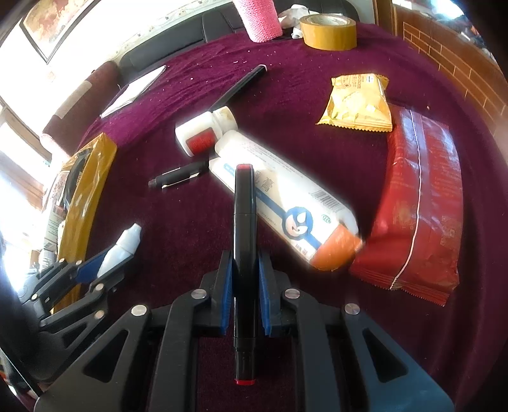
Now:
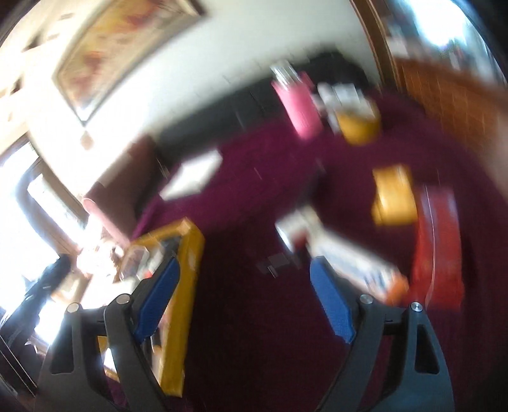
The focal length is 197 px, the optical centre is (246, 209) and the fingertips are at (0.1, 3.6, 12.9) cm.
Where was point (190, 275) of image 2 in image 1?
[90, 190]
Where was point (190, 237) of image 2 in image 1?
[98, 150]
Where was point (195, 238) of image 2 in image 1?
[103, 150]
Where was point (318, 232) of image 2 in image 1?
[229, 134]
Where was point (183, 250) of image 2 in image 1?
[89, 164]
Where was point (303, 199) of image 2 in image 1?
[225, 99]
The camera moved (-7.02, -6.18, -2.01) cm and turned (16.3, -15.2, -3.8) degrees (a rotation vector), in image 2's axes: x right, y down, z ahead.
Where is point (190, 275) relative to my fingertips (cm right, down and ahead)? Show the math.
Same point in image 1: (90, 190)
Lens distortion: too large to triangulate
Estimated depth ≈ 29.7 cm
Right of the camera ≈ -9.0 cm
Down from the camera ≈ 10.7 cm
Offset = (right, down, depth) - fingertips = (-9.0, 10.7, 29.7) - (0.1, 3.6, 12.9) = (-9.1, 7.1, 16.8) cm
Between the fingers? no
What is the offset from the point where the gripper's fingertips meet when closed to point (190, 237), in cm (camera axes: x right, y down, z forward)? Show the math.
Same point in image 1: (98, 150)
Lens distortion: too large to triangulate
Estimated depth ≈ 33.3 cm
Right of the camera ≈ -9.8 cm
Down from the camera ≈ 5.0 cm
Offset = (right, down, depth) - fingertips = (-9.8, 5.0, 33.3) - (0.1, 3.6, 12.9) = (-9.9, 1.4, 20.4) cm
Between the fingers? no
